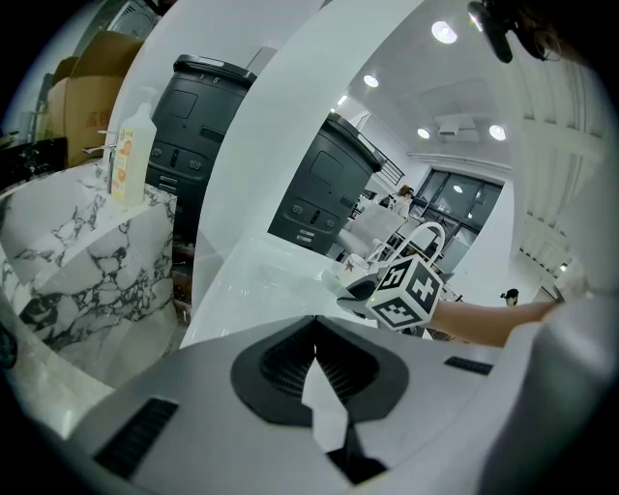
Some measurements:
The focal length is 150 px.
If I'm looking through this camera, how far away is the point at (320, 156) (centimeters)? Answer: Around 61.6 cm.
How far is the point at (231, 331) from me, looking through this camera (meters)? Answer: Maybe 0.174 m.
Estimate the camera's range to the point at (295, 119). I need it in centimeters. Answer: Somewhere near 29.7 cm.
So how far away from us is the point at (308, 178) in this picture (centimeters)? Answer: I'd say 65.6 cm.
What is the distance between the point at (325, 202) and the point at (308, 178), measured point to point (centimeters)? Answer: Roughly 16.6 cm.
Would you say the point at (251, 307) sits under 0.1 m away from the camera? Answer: no
